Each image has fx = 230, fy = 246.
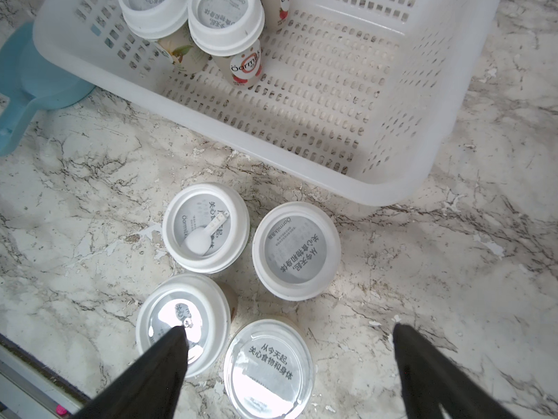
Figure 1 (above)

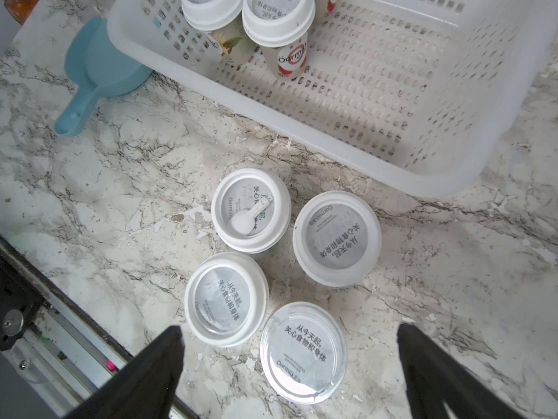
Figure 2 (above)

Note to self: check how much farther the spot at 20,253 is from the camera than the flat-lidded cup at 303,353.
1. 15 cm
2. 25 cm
1.
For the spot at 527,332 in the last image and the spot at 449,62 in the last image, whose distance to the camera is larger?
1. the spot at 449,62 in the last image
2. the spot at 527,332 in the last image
1.
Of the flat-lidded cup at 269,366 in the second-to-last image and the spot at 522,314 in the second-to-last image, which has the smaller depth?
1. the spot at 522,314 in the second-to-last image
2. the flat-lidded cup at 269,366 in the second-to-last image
2.
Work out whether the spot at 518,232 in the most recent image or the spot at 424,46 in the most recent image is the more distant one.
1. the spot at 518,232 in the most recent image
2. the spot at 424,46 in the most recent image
2.
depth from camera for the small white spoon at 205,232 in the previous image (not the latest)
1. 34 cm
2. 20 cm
2.
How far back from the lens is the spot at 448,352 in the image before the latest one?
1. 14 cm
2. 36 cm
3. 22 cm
3.
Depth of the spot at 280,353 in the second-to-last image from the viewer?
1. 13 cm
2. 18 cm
2.
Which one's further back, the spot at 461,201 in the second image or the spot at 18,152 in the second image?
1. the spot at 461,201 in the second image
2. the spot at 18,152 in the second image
2.
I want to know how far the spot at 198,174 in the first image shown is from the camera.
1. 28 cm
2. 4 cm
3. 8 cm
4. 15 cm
1.
